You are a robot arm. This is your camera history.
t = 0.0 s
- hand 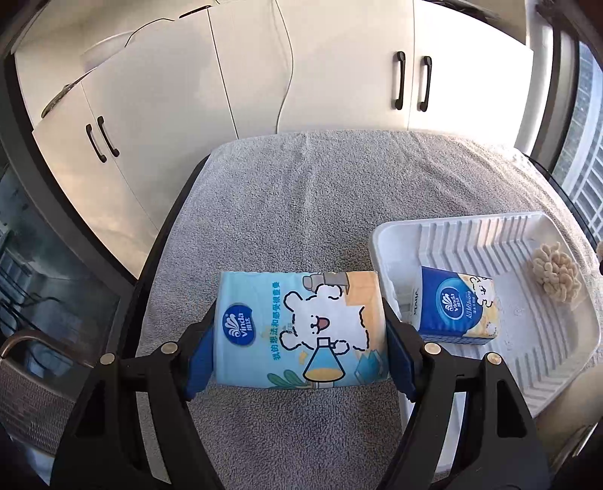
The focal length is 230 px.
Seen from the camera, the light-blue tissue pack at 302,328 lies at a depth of 87 mm.
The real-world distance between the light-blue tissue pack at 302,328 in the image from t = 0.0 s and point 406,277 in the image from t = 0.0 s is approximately 133 mm.
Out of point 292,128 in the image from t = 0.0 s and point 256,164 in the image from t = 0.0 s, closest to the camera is point 256,164 in the image from t = 0.0 s.
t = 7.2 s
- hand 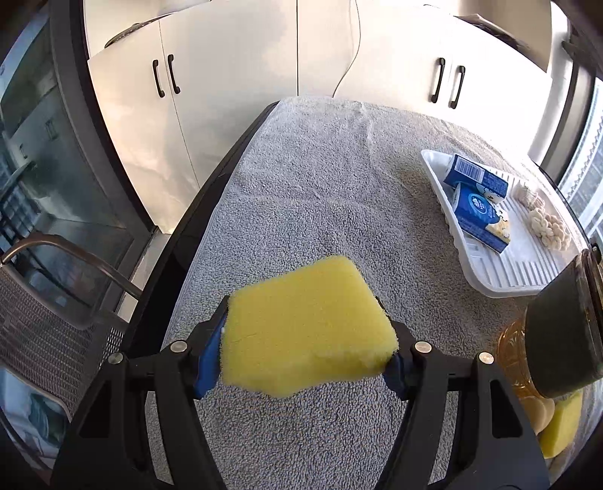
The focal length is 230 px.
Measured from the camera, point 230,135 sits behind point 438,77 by 246 mm.
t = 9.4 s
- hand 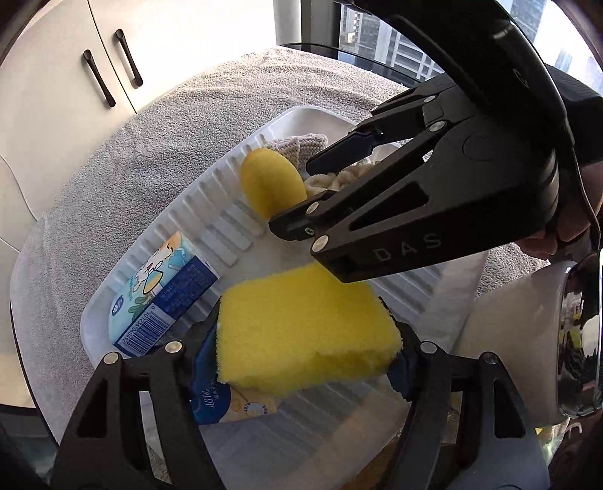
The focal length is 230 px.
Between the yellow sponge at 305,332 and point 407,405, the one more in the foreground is the yellow sponge at 305,332.
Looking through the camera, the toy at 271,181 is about 139 mm away.
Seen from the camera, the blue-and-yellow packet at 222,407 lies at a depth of 93 mm.
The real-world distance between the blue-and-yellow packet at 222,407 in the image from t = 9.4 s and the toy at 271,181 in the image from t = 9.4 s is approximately 133 mm.
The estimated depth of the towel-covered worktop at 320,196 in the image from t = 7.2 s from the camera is 224 mm.
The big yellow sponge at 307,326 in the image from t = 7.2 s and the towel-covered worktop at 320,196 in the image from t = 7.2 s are 163 mm apart.
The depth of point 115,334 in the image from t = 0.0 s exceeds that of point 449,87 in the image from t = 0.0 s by 483 mm.
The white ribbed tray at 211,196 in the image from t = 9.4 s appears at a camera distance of 161 mm.
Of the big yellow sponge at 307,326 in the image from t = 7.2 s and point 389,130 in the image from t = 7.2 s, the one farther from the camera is point 389,130 in the image from t = 7.2 s.
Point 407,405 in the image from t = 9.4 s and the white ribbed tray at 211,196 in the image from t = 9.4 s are 201 mm apart.
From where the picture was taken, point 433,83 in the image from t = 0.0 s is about 340 mm away.
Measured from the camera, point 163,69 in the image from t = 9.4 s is 287 mm away.
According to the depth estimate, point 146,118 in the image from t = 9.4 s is 246 mm from the camera.
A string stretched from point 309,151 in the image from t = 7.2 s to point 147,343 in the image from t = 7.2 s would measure 271 mm.
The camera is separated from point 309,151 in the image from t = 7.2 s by 280 mm.
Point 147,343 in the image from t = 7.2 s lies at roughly 134 mm from the camera.
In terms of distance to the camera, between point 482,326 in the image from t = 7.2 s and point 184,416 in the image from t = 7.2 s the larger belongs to point 482,326 in the image from t = 7.2 s.
